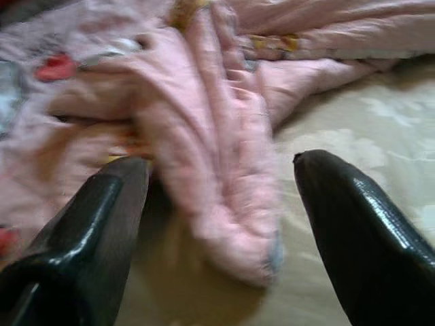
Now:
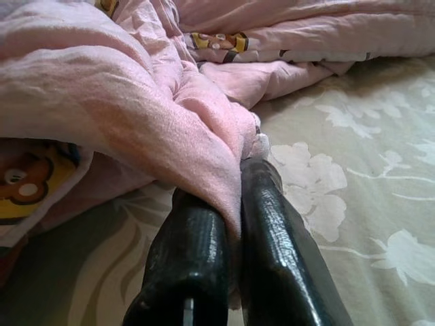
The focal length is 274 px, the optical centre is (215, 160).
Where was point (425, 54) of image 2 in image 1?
out of view
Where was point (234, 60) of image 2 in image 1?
[287, 58]
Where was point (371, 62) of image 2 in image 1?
[417, 59]
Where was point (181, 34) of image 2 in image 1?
[245, 36]
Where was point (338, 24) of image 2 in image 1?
[384, 25]
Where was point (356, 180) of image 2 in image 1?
[396, 160]
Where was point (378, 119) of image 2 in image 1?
[419, 110]
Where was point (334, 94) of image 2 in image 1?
[377, 88]
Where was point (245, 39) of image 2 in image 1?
[297, 40]
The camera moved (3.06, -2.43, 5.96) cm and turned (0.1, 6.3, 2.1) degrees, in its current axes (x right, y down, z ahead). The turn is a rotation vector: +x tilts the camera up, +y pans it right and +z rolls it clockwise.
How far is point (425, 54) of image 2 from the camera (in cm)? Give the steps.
Match in image 1: out of view, so can't triangulate
Depth ≈ 39.3 cm
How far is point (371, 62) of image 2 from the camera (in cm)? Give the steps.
Match in image 1: (417, 59)
Lens distortion: small
With the camera's turn undone = (417, 59) rotated by (-0.1, -6.3, -2.1) degrees = (370, 60)
Shift in y = 60 − 62 = -2 px, too small to triangulate
Depth ≈ 38.5 cm
